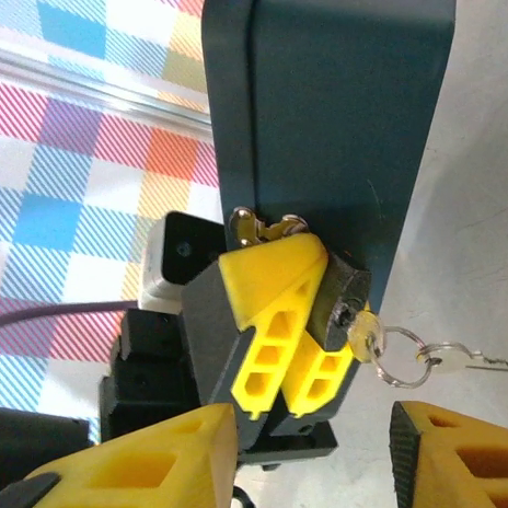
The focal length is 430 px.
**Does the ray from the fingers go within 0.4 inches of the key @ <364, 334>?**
Nope

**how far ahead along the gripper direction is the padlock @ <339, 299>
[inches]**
2.1 inches

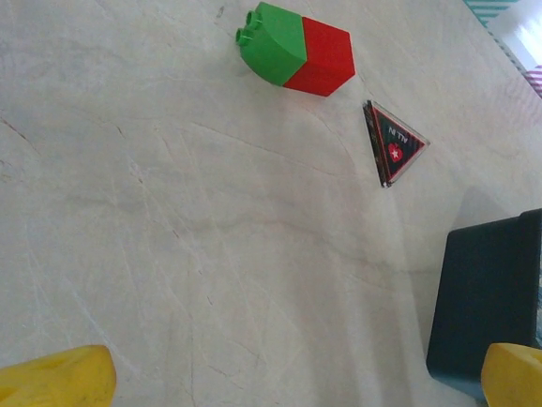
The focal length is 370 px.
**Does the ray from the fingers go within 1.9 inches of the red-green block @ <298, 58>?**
Nope

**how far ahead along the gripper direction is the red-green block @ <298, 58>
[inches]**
6.9 inches

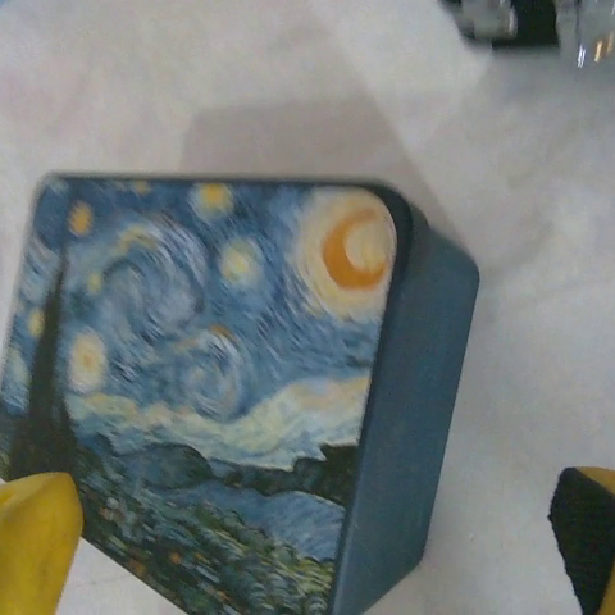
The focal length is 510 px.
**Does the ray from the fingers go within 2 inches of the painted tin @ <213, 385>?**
Yep

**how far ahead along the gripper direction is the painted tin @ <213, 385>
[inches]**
2.2 inches

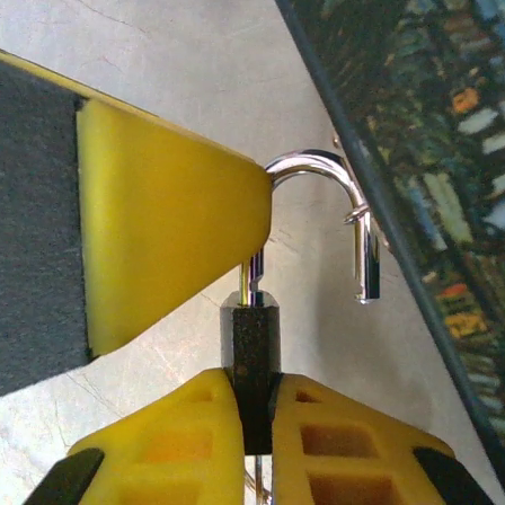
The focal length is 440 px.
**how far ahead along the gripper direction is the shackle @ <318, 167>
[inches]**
0.4 inches

